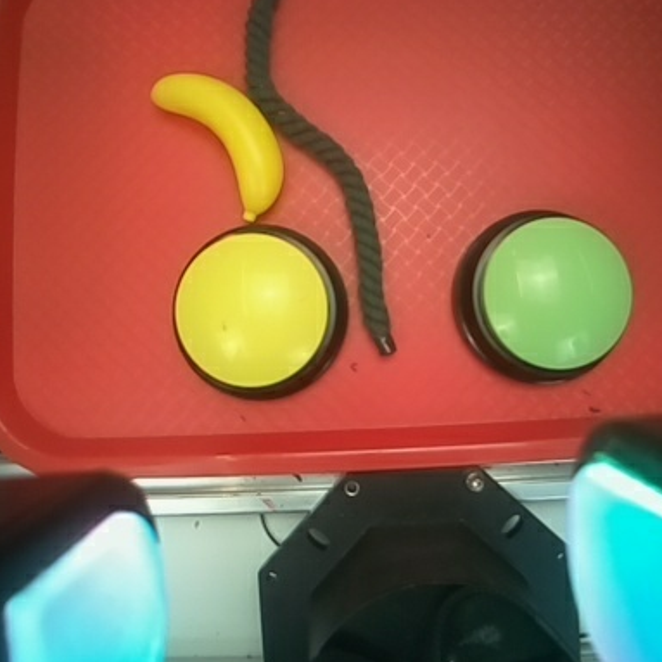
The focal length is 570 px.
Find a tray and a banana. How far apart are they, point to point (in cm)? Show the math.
Tray: pixel (35, 382), depth ≈ 29.9 cm
Banana: pixel (230, 133), depth ≈ 29.4 cm
Difference across the image ≈ 16.9 cm
Depth difference = 29.9 − 29.4 = 0.5 cm
Distance = √(difference across the image² + depth difference²) = √(16.9² + 0.5²) = 16.9 cm
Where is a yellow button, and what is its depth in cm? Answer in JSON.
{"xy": [260, 310], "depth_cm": 26.4}
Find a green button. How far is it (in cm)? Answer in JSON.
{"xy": [553, 294], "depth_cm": 27.4}
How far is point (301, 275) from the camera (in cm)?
26.7
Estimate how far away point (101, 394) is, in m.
0.299
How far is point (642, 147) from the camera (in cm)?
31.7
